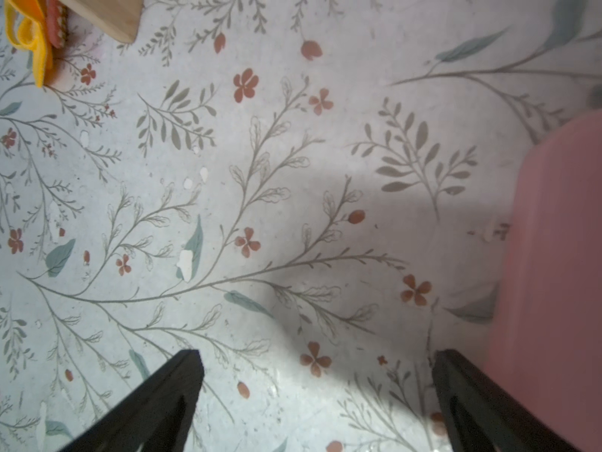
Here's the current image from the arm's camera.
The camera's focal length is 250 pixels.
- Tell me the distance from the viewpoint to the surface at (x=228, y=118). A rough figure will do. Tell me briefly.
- The surface at (x=228, y=118) sits 14 cm from the camera.
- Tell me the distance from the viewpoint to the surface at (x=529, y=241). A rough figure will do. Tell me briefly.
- The surface at (x=529, y=241) sits 9 cm from the camera.
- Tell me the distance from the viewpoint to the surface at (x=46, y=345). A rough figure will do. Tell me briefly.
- The surface at (x=46, y=345) sits 18 cm from the camera.
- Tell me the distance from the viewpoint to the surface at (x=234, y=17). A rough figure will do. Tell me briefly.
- The surface at (x=234, y=17) sits 14 cm from the camera.
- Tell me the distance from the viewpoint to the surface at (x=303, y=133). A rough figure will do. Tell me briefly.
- The surface at (x=303, y=133) sits 13 cm from the camera.
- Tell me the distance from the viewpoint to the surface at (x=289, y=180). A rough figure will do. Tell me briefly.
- The surface at (x=289, y=180) sits 13 cm from the camera.
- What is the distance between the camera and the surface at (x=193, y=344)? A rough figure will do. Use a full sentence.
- The photo places the surface at (x=193, y=344) at a depth of 14 cm.
